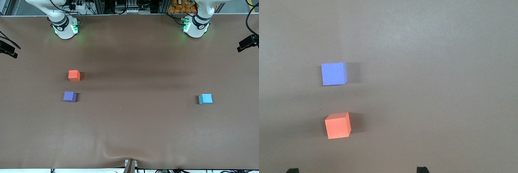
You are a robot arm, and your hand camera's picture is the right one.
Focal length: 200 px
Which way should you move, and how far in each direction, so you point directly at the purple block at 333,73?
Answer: 0.091 m left, 0.083 m up
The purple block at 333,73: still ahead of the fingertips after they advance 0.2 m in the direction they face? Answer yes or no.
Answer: yes
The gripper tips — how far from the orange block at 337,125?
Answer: around 0.425 m
